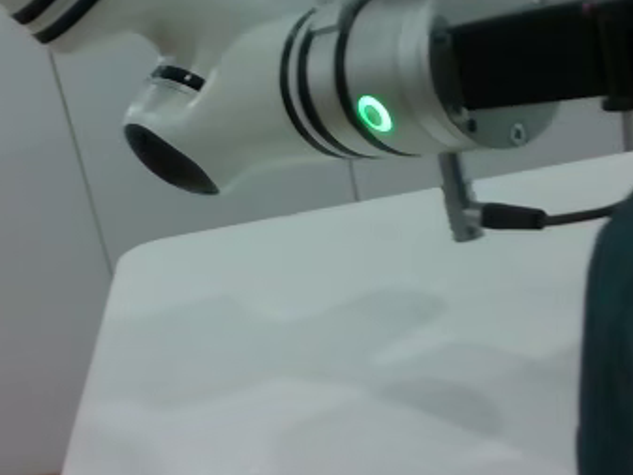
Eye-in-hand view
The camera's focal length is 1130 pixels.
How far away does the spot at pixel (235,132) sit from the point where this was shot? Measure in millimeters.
434mm

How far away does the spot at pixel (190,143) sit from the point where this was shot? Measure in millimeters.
450mm

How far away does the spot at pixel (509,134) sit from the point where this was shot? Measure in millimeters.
355mm

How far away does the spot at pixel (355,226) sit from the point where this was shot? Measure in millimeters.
732mm

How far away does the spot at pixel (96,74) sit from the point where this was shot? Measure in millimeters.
1517mm

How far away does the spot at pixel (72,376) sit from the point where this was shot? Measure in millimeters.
1734mm

